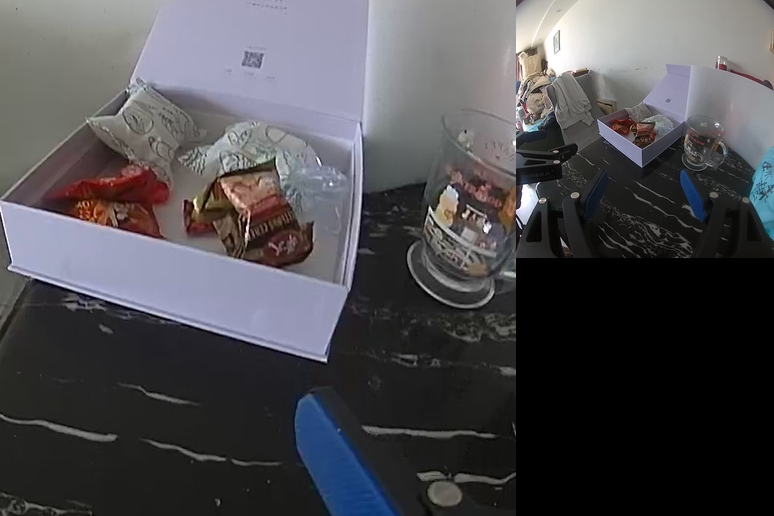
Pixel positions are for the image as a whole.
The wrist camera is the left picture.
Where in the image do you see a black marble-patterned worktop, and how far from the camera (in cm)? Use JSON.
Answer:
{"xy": [170, 454], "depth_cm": 23.8}

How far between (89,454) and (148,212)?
18.9cm

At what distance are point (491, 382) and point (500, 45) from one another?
0.288m

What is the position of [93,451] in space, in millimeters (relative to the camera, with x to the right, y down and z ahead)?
(-80, 101, 230)

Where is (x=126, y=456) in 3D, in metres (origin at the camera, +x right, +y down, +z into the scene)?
(-0.062, 0.103, 0.232)

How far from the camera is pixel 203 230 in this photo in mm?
367

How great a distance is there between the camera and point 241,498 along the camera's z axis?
225 mm

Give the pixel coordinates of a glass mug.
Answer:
[487, 212]

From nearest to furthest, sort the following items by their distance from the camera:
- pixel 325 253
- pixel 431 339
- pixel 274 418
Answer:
pixel 274 418, pixel 431 339, pixel 325 253

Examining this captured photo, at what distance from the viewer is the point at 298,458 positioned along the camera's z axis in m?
0.247

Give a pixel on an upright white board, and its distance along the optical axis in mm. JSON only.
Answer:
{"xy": [515, 68], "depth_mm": 396}

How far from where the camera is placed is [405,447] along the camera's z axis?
25.9 centimetres

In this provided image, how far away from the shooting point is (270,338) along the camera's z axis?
0.296m

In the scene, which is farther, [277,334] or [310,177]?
[310,177]

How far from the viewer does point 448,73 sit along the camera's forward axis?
1.307ft

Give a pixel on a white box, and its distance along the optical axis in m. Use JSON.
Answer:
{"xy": [177, 285], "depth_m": 0.289}

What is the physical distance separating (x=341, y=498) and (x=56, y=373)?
21.7 centimetres

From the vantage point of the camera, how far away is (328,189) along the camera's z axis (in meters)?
0.387

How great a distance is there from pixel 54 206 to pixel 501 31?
418 millimetres

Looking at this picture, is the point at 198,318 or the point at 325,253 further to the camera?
the point at 325,253

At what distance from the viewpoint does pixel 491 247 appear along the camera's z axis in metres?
0.308
